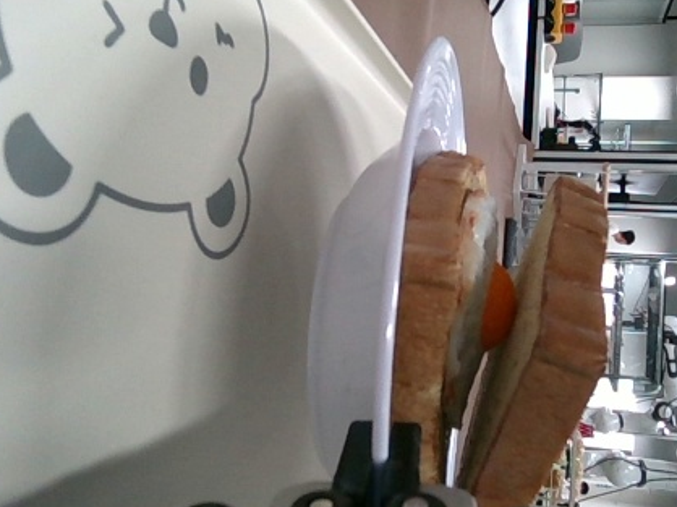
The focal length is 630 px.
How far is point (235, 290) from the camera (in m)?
0.20
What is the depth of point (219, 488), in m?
0.20
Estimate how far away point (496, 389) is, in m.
0.17
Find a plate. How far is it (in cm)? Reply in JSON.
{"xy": [358, 268], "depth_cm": 15.8}
